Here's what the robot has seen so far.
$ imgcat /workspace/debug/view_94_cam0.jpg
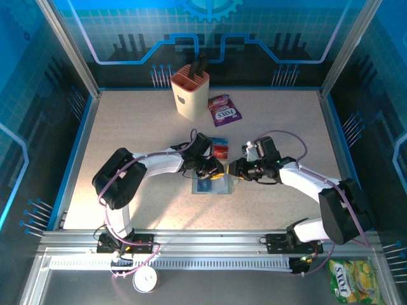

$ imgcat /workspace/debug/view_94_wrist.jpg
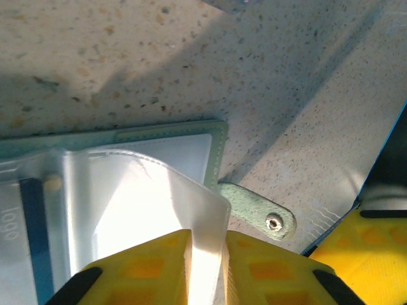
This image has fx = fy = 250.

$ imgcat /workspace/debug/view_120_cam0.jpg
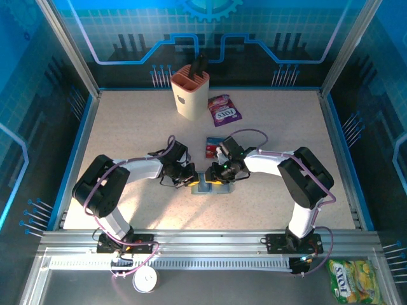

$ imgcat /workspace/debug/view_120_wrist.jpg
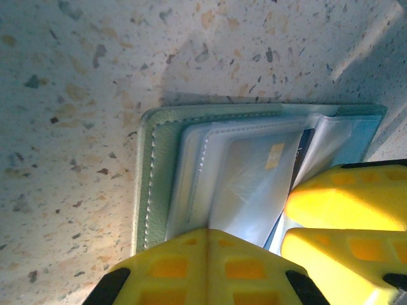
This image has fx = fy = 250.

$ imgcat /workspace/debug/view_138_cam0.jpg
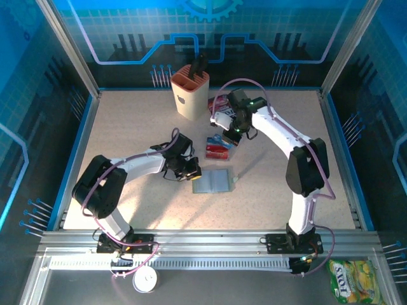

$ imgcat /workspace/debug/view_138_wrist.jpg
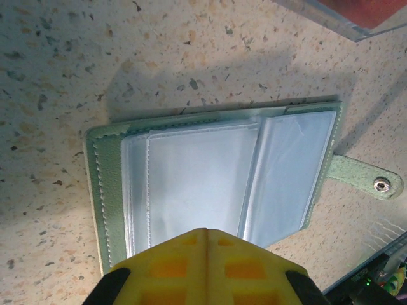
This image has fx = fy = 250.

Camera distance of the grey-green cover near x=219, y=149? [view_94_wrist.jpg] 13.3 cm.
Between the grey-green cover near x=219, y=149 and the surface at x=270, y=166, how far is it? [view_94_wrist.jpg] 7.0 cm.
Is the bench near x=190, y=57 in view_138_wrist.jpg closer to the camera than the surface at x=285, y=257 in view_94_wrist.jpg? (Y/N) N.
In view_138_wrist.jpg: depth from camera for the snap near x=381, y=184 17.3 cm.
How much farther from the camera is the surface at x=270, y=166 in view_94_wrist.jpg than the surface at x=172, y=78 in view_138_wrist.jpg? 9.1 cm.
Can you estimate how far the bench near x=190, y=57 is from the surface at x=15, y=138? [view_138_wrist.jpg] 6.6 cm.
